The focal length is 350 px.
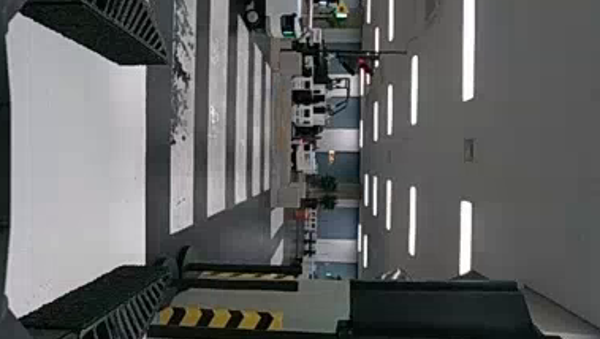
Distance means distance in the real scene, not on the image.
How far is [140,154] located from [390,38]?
804.7 cm

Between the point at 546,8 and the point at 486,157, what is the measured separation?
1460 mm

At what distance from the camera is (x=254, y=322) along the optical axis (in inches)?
85.09

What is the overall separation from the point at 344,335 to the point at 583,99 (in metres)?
2.17

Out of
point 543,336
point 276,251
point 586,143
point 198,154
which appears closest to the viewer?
point 543,336

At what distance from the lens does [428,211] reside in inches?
215.41

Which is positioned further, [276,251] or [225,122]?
[276,251]

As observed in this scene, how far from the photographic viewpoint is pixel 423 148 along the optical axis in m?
5.80

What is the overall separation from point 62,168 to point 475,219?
3782mm

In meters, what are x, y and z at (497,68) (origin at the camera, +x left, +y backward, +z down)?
(-1.919, -3.306, -0.977)

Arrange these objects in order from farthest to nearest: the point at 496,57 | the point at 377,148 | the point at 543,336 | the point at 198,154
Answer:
the point at 377,148
the point at 496,57
the point at 198,154
the point at 543,336

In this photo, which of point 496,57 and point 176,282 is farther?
point 496,57

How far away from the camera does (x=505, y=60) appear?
3152mm

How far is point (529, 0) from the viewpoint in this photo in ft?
9.21

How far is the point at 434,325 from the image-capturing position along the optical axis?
139.9 cm

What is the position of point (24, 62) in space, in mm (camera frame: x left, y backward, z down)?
(967, -1184, -375)

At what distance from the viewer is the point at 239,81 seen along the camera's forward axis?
4151 mm

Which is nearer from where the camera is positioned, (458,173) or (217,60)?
(217,60)

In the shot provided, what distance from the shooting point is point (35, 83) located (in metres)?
1.23

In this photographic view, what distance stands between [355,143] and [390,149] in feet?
19.52

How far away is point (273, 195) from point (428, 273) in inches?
120.52

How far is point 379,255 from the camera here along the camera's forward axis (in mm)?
9752

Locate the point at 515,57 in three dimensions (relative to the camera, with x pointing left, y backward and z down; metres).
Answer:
(-1.893, -2.993, -0.983)
